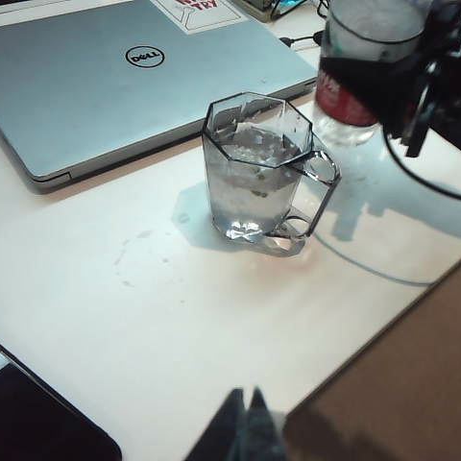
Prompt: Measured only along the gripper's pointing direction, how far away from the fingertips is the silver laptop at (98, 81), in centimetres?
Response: 38.7 cm

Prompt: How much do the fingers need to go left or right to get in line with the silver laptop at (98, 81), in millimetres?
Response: left: 183 mm

